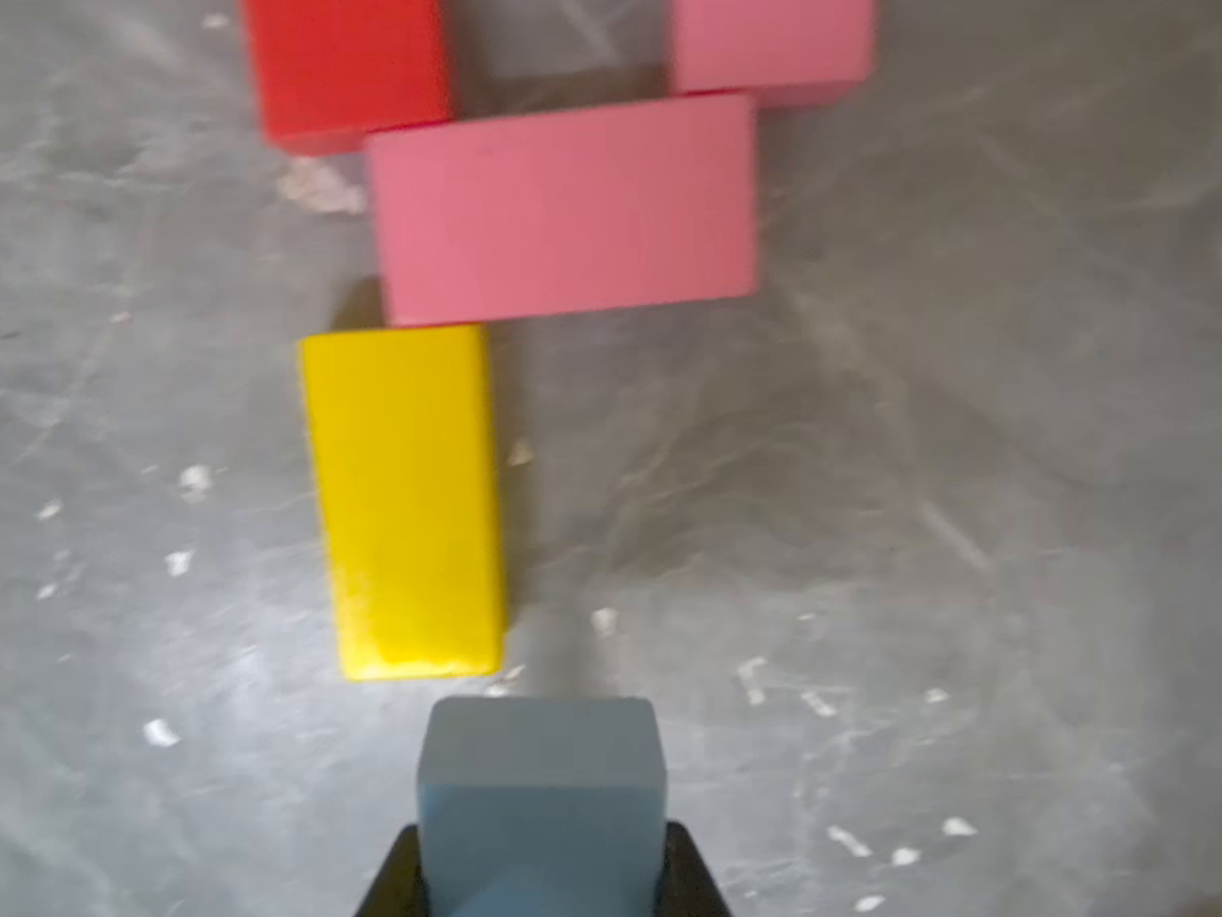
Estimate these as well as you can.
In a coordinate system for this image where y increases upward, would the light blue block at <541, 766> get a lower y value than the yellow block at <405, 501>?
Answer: Yes.
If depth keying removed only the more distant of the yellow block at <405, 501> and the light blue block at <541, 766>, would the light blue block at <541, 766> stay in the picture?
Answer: Yes.
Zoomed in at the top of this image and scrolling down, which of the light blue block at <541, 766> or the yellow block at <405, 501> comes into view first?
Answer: The yellow block.
